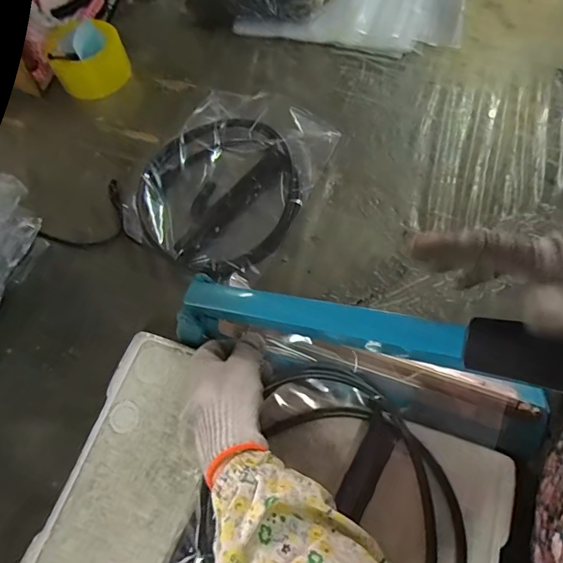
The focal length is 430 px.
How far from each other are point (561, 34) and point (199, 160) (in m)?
0.64

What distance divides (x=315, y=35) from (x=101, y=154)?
0.41 meters

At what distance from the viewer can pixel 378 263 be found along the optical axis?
0.56 meters

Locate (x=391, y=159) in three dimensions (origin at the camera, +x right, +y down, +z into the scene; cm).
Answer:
(16.0, -17.8, 63.1)

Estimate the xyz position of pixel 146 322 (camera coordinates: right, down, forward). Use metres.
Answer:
(-0.175, 0.053, 0.558)

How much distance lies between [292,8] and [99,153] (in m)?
0.40

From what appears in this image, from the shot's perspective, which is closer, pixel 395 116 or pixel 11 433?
pixel 11 433

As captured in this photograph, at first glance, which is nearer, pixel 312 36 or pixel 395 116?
pixel 395 116

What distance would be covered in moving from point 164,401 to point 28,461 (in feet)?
0.62

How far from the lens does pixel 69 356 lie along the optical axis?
1.754ft

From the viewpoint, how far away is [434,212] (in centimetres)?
57.8

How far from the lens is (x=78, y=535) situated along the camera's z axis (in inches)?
15.62

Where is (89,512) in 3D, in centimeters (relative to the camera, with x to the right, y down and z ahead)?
(-18.0, 21.7, 40.6)

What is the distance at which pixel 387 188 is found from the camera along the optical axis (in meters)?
0.61

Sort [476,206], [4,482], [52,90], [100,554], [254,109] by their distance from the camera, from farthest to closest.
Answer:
[52,90]
[254,109]
[476,206]
[4,482]
[100,554]

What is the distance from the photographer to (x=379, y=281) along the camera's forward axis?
0.55 metres

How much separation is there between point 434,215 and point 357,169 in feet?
0.43

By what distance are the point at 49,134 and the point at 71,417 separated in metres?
0.44

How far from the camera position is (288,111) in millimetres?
623

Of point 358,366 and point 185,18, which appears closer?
point 358,366

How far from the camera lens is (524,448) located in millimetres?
404

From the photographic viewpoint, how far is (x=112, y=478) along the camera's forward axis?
0.42 metres

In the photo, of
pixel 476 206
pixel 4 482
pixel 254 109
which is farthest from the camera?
pixel 254 109
